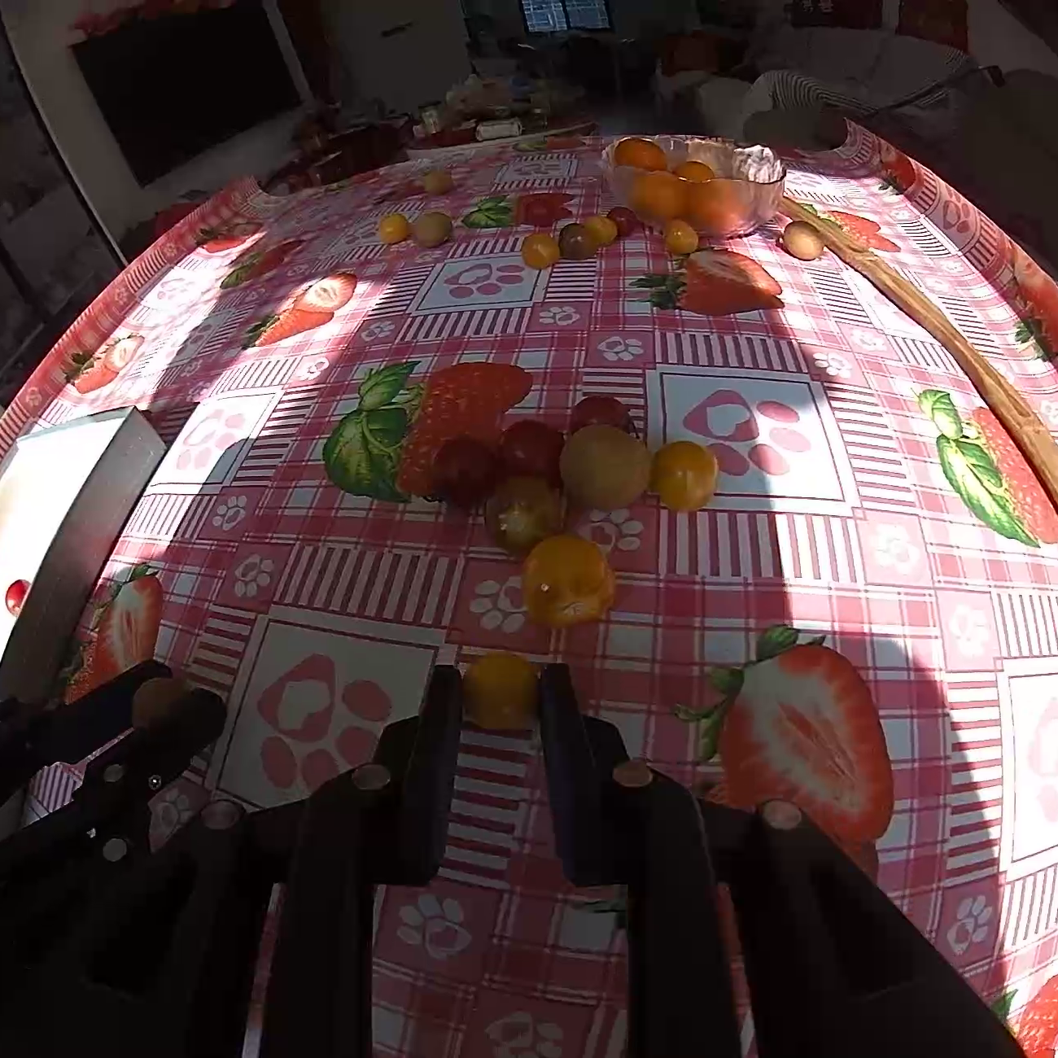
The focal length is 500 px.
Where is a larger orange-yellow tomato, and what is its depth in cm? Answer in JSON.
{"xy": [567, 579], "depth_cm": 12.4}
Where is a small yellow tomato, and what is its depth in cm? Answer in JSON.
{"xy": [501, 688], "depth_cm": 11.7}
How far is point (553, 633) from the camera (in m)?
0.138
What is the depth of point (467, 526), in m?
0.164
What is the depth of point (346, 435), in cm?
20.1
